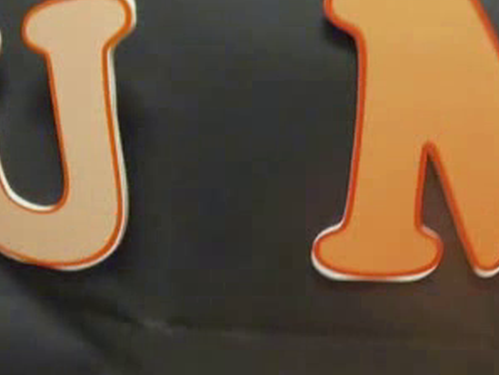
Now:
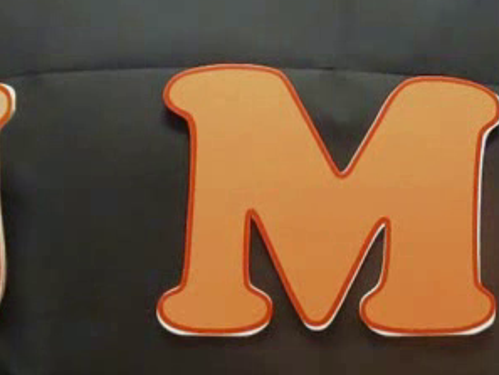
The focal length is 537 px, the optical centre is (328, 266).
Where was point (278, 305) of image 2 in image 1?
[448, 248]
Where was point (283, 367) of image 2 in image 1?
[444, 314]
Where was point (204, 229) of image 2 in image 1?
[372, 161]
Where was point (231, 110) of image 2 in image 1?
[407, 25]
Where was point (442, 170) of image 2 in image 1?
out of view
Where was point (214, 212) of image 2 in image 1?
[385, 142]
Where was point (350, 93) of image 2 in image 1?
out of view
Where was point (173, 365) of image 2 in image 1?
[326, 310]
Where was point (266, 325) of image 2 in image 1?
[433, 269]
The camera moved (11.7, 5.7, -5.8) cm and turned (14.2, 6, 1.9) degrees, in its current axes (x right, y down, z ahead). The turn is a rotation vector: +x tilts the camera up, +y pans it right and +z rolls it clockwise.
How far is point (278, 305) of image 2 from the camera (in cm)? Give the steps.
In image 1: (448, 248)
Lens distortion: too large to triangulate
Depth by eye ≈ 55.9 cm
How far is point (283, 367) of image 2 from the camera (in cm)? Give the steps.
In image 1: (444, 314)
Lens distortion: too large to triangulate
Depth by eye ≈ 56.4 cm
